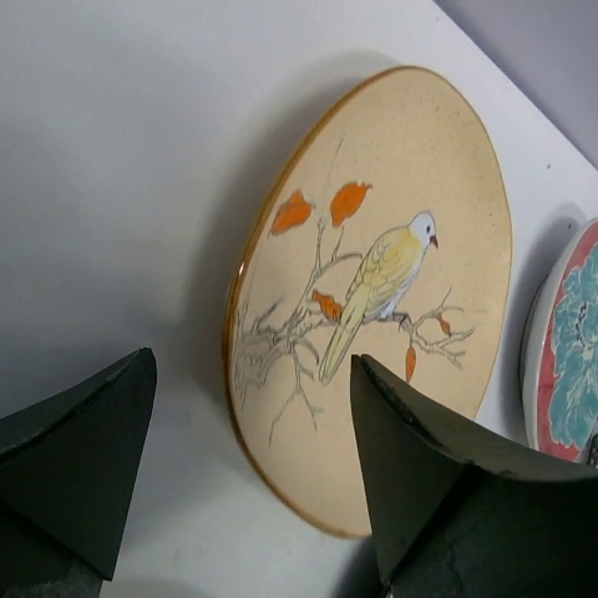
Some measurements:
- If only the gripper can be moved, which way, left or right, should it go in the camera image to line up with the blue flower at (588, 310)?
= right
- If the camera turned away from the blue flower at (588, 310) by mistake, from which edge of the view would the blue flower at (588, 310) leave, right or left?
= right
